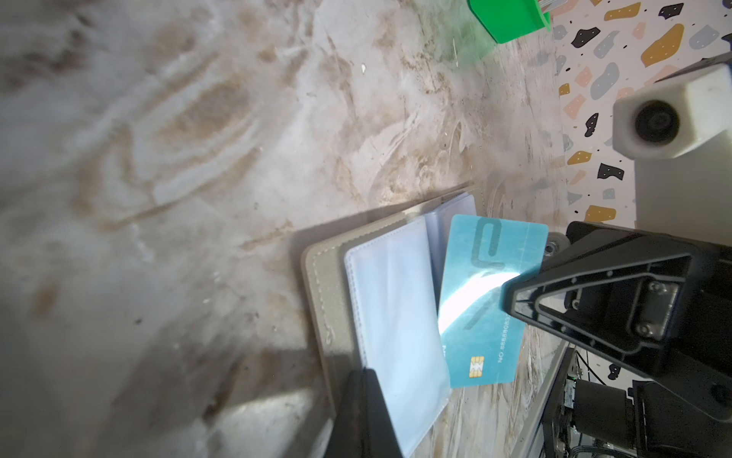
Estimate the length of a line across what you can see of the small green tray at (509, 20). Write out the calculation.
Real size: about 6.0 cm
Edges: (480, 21), (550, 21)
Size in pixels = 550 - 480 = 70 px
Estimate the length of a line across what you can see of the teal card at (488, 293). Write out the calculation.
Real size: about 8.8 cm
Edges: (474, 385), (500, 219)
Size in pixels = sqrt((500 - 474)^2 + (385 - 219)^2) = 168 px
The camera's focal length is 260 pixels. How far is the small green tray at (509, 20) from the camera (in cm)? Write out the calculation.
Depth = focal length * real size / size in pixels = 260 * 6.0 / 70 = 22.3 cm
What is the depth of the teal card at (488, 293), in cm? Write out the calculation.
Depth = focal length * real size / size in pixels = 260 * 8.8 / 168 = 13.6 cm
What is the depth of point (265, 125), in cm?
8.3
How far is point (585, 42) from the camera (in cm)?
53.6
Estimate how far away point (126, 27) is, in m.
0.061
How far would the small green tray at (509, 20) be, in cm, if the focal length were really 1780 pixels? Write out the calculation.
Depth = focal length * real size / size in pixels = 1780 * 6.0 / 70 = 152.6 cm
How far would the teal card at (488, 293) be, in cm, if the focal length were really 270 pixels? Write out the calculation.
Depth = focal length * real size / size in pixels = 270 * 8.8 / 168 = 14.1 cm
